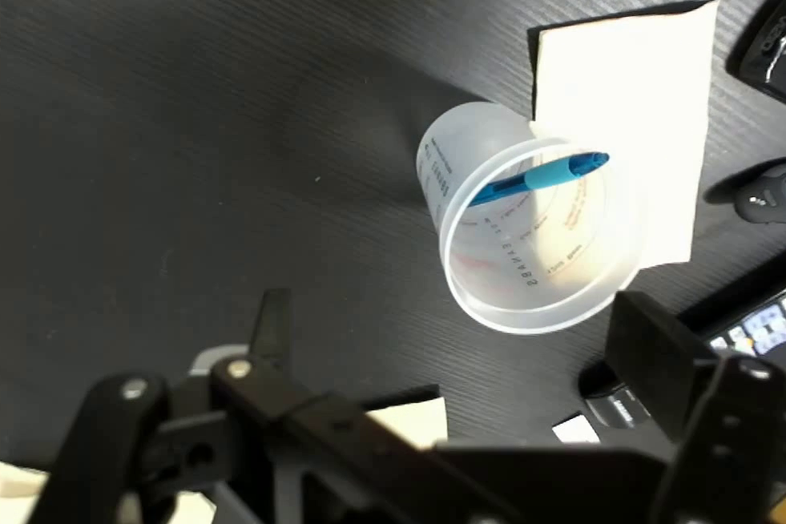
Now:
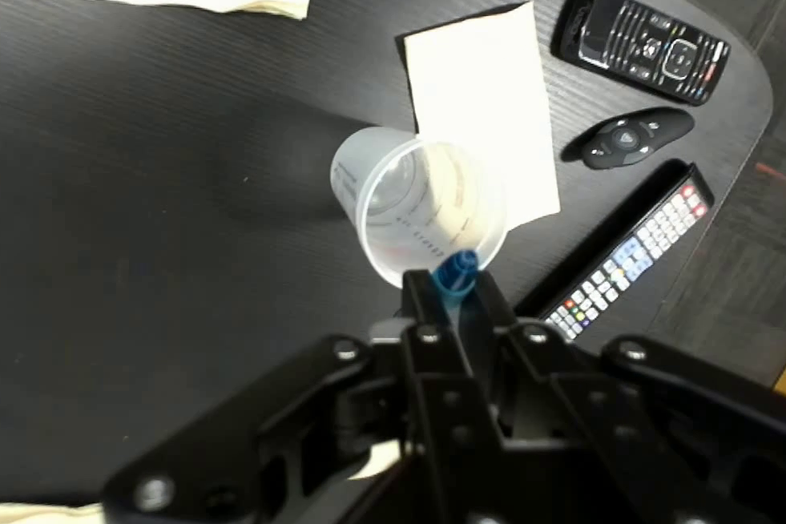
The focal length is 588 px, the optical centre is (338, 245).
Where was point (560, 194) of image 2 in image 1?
[694, 240]
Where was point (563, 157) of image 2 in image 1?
[709, 197]
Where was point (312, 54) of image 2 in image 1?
[421, 40]
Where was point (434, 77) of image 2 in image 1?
[568, 84]
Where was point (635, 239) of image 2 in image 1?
[778, 307]
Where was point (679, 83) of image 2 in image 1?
out of view
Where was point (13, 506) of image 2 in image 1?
[36, 474]
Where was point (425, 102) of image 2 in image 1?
[551, 114]
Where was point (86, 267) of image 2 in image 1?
[130, 251]
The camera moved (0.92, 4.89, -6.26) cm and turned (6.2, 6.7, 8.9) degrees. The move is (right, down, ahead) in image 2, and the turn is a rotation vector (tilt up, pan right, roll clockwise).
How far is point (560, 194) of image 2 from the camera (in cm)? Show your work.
In image 1: (694, 240)
Lens distortion: small
Without the rotation = (694, 240) rotated by (-6.2, -6.7, -8.9) degrees = (606, 255)
Disparity in y = 255 - 194 = 61 px
Pixels from centre = 255 - 245 = 10 px
Depth = (focal length · move down - pixels from centre · move ahead) / disparity = (588 · 4.89 - 10 · (-6.26)) / 61 = (2875.32 - (-62.6)) / 61 = 2937.92 / 61 = 48.2 cm
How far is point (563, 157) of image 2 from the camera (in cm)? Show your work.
In image 1: (709, 197)
Lens distortion: small
Without the rotation = (709, 197) rotated by (-6.2, -6.7, -8.9) degrees = (611, 214)
Disparity in y = 214 - 157 = 57 px
Pixels from centre = 214 - 245 = -31 px
Depth = (focal length · move down - pixels from centre · move ahead) / disparity = (588 · 4.89 - (-31) · (-6.26)) / 57 = (2875.32 - 194.06) / 57 = 2681.26 / 57 = 47.0 cm
